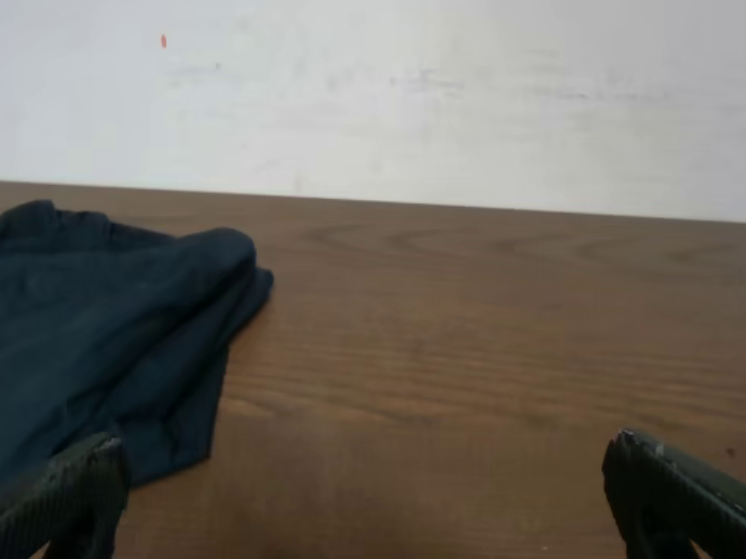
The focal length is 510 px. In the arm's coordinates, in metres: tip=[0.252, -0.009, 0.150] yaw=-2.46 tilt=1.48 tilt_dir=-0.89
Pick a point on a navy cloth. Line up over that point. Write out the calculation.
Navy cloth: at (56, 317)
Where the gripper would land: below the image
Gap right in the image ≈ -0.179 m
Gap up in the image ≈ 0.181 m
Image right, in the arm's axes = (cos(yaw), sin(yaw)) = (cos(-2.46), sin(-2.46)) = (-0.777, -0.630)
Image up, in the arm's axes = (-sin(yaw), cos(yaw)) = (0.630, -0.777)
Move = gap right · image right + gap up · image up = -0.179 · (-0.777, -0.630) + 0.181 · (0.630, -0.777) = (0.253, -0.028) m
Goal = tip + move = (0.252, -0.009) + (0.253, -0.028) = (0.505, -0.037) m
Distance to move = √(0.253² + (-0.028)²) = 0.255 m
Already lined up (within 0.02 m)? 0.255 ≥ 0.02, so no
